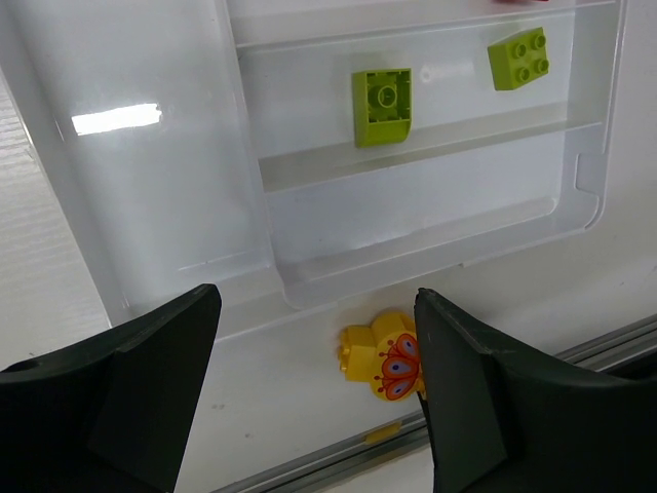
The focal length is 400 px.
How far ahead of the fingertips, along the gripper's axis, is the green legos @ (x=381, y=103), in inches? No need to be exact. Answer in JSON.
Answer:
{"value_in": 6}
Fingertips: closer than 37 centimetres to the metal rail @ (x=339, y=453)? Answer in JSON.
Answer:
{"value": true}
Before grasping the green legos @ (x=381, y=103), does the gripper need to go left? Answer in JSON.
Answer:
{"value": false}
